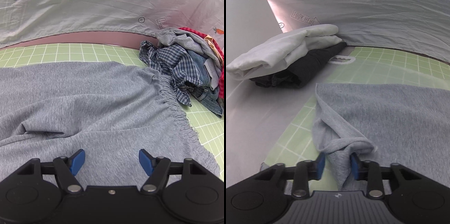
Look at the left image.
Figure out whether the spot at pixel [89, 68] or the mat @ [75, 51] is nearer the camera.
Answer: The closer one is the spot at pixel [89, 68].
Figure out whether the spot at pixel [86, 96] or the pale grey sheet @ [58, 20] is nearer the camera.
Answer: The closer one is the spot at pixel [86, 96].
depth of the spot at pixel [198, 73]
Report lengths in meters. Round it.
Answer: Depth: 0.28 m.
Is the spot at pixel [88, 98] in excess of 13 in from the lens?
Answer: nope
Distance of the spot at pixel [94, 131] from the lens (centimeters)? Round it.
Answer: The camera is 19 cm from the spot at pixel [94, 131].
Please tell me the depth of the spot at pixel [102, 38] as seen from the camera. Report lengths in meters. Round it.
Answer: It's 0.42 m away.
